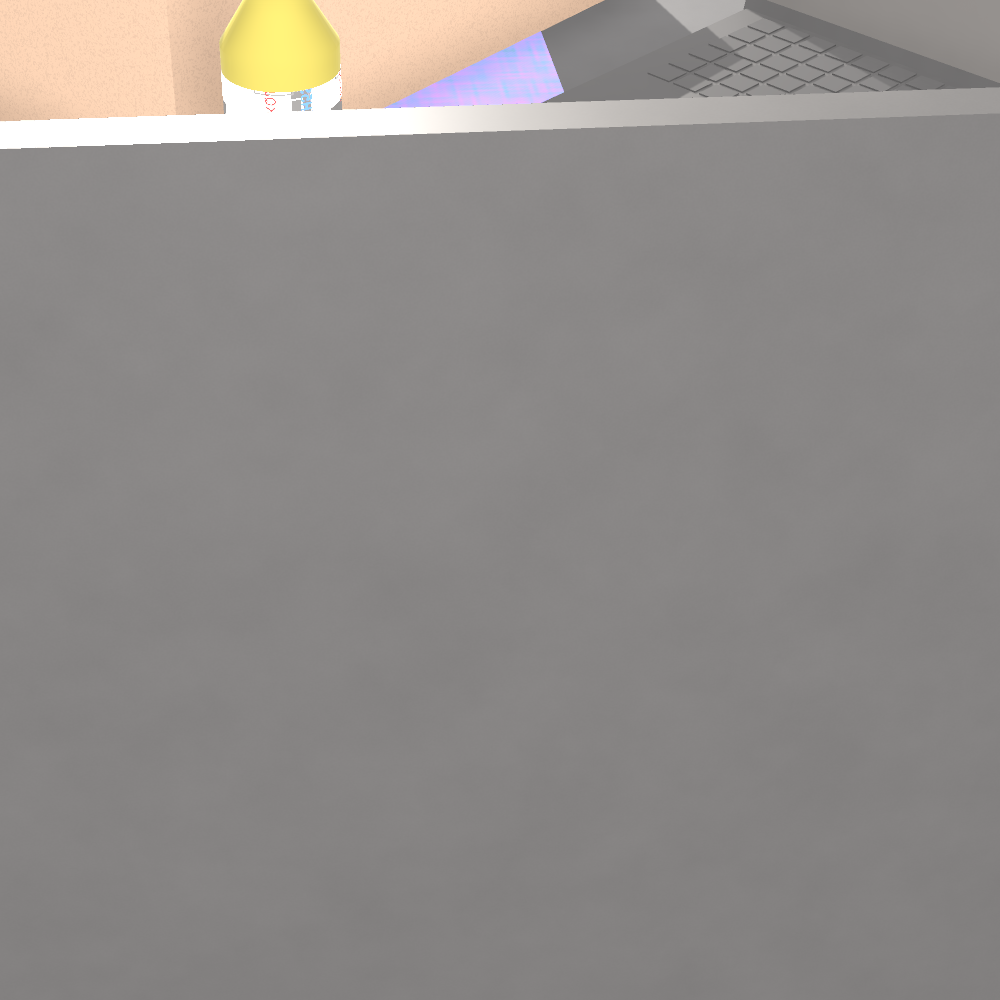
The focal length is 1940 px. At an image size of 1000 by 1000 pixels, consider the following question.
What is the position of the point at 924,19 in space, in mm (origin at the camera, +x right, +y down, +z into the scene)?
(246, -278, 1125)

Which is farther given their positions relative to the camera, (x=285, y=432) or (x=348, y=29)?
(x=348, y=29)

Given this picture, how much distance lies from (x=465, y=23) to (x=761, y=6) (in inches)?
7.56

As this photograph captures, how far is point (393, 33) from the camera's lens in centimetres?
108.8

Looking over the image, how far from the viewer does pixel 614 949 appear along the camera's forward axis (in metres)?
0.902

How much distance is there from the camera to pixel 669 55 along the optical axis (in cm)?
114.4

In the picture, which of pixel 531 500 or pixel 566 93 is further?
pixel 566 93

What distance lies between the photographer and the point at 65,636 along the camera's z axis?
750 millimetres

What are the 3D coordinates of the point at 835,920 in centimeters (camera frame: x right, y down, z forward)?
(15.7, 19.7, 90.9)

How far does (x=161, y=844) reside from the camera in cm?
82.5

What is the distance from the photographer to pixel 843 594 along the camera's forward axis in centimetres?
78.5

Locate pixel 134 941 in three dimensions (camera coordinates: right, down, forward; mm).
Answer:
(-162, 195, 860)

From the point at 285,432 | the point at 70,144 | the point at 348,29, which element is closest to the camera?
the point at 70,144

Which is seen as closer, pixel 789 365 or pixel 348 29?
pixel 789 365

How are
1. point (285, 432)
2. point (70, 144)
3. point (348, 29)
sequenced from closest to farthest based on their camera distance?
point (70, 144), point (285, 432), point (348, 29)

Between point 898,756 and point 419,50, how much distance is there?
505 millimetres

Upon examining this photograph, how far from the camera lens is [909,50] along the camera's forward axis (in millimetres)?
1135

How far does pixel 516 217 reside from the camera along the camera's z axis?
2.176ft

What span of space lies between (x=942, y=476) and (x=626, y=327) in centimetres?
14.9

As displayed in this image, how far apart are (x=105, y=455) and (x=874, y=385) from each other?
0.284m

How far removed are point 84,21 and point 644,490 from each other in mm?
439

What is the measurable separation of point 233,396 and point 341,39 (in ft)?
1.379

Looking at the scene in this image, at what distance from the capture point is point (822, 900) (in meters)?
0.899
